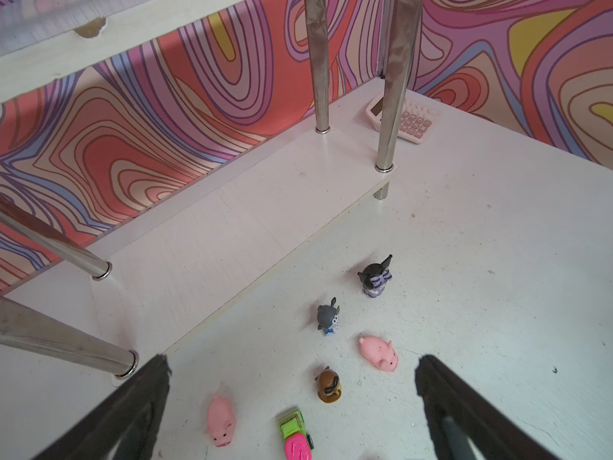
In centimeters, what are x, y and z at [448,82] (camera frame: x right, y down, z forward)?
(36.5, -35.8, 68.6)

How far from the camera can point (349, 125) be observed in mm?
642

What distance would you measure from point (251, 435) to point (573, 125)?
0.761 meters

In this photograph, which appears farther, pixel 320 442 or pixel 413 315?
pixel 413 315

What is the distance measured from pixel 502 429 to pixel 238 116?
65.3 cm

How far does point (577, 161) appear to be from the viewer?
49.4 centimetres

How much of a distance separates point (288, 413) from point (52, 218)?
55.0 cm

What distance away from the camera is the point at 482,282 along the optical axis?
0.386m

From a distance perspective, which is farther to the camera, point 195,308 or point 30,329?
point 195,308

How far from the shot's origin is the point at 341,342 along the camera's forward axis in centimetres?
35.8

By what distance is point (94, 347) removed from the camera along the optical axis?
251 mm

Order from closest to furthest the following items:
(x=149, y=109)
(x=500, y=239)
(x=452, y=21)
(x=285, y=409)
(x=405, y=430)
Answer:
(x=405, y=430), (x=285, y=409), (x=500, y=239), (x=149, y=109), (x=452, y=21)

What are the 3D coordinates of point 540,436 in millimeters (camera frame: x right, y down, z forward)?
(243, 202, 287)

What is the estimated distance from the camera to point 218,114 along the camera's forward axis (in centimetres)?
57.2

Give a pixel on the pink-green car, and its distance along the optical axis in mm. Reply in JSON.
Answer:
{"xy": [296, 433], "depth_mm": 282}

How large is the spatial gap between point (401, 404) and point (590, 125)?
0.604 m

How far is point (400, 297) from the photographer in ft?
1.264

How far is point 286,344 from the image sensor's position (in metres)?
0.363
